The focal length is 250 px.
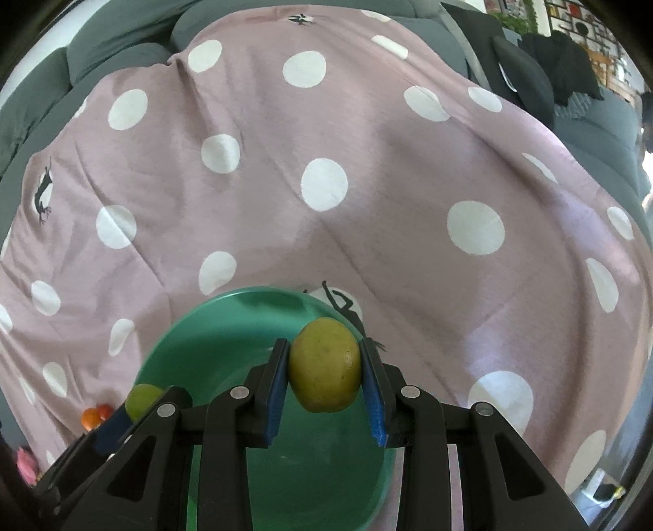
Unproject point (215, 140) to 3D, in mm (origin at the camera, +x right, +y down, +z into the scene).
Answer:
(-168, -212, 315)

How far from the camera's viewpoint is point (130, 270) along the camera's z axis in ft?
0.973

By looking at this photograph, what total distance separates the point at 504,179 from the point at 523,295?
0.142 m

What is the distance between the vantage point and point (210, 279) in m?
0.335

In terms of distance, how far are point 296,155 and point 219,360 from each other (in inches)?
10.46

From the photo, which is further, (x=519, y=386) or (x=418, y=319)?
(x=418, y=319)

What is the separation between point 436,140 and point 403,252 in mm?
152

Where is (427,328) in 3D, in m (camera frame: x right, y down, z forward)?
(0.096, 0.046, 0.222)

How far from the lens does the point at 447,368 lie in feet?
0.634

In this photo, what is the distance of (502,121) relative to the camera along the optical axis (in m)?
0.260

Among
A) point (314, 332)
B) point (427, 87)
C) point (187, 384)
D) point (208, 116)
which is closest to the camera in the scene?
point (314, 332)

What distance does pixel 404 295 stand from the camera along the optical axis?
0.250 m

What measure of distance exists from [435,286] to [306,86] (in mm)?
311

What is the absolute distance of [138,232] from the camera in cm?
28.7

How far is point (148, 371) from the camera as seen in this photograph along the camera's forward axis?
0.167 m

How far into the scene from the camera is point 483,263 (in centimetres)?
22.2

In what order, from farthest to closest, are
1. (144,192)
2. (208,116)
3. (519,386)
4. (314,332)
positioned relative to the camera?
(208,116)
(144,192)
(519,386)
(314,332)

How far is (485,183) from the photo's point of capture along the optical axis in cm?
23.8

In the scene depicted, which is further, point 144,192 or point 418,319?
point 144,192

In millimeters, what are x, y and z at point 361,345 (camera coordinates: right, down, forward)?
(16, 29, 110)

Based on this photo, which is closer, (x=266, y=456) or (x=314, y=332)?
(x=314, y=332)

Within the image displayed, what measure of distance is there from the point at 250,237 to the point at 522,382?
365 mm

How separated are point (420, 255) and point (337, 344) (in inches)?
7.43
